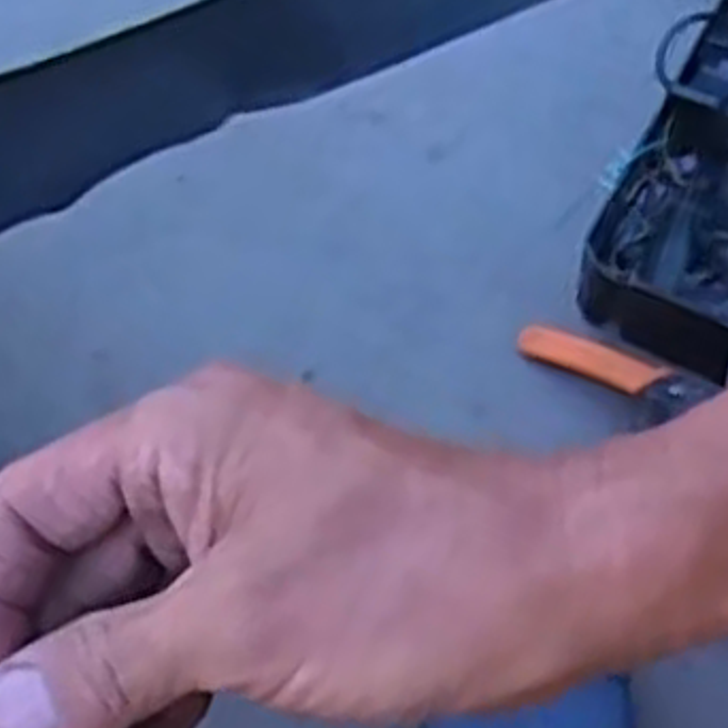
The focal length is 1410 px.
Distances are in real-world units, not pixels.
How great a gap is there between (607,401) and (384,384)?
12.7 centimetres

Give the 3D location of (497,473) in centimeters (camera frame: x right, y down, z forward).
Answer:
(2.7, 2.2, 28.8)

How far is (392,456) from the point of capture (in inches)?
11.18

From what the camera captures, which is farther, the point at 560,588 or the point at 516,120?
the point at 516,120

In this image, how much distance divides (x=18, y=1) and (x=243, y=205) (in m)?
0.240

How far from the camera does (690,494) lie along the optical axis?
0.908ft

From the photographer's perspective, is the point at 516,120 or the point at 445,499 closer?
the point at 445,499

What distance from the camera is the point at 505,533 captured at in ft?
0.903

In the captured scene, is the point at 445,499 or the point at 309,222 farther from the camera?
the point at 309,222

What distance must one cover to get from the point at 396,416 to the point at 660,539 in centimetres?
53.2

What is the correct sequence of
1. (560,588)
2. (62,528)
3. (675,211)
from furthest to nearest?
(675,211) > (62,528) > (560,588)

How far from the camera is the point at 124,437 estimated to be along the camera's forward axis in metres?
0.295

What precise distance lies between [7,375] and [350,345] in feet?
0.637

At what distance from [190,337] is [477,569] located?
560mm

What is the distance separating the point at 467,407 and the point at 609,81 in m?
0.224

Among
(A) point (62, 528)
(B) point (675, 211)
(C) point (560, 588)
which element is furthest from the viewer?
(B) point (675, 211)

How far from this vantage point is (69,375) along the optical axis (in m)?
0.806

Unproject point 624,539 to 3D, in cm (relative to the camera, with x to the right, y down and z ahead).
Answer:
(5.0, 3.4, 27.2)

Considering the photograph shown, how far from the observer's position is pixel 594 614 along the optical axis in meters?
0.273

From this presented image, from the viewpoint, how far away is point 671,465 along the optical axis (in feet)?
0.923

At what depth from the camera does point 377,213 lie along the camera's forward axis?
81.3 centimetres

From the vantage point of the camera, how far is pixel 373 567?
0.271m

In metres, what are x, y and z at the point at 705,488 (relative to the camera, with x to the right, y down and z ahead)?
(0.067, 0.024, 0.277)
